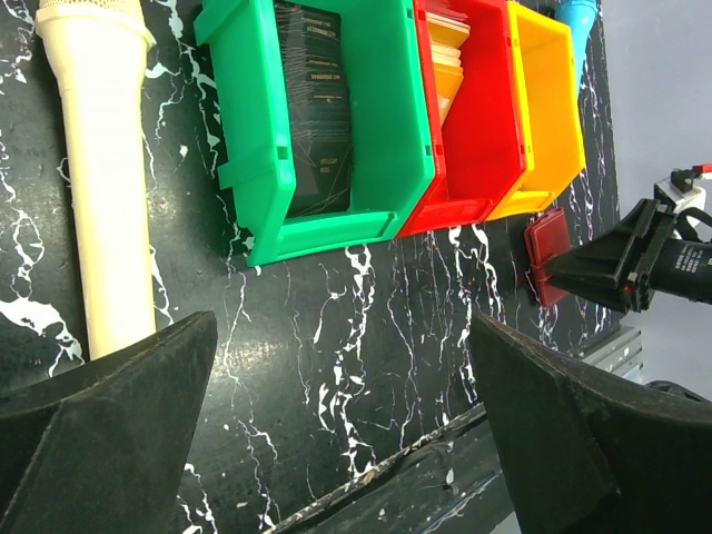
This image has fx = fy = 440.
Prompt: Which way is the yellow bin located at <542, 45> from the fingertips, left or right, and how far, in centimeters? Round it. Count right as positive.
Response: 20

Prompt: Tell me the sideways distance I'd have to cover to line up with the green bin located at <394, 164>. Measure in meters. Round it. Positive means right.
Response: 0.03

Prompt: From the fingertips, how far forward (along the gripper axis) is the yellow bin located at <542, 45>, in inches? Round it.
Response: 15

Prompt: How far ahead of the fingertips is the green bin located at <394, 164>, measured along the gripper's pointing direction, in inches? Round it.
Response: 7

